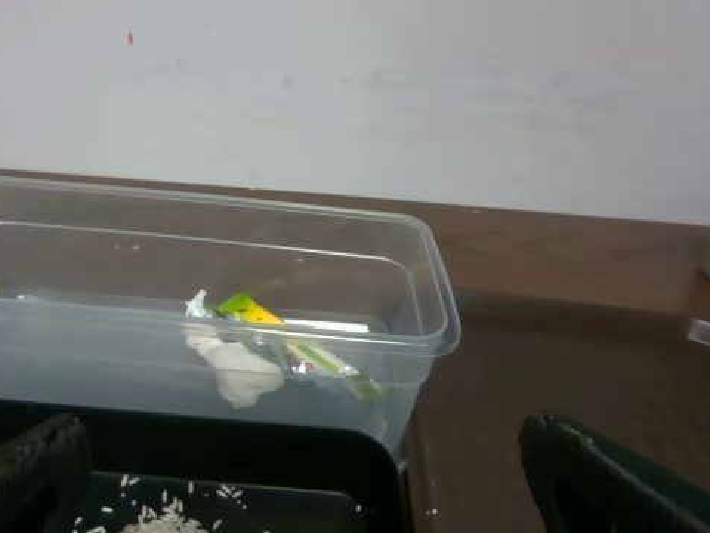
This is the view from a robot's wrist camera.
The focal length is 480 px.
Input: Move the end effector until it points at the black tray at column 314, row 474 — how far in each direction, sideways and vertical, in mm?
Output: Right 7 mm / down 142 mm
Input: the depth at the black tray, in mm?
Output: About 259 mm
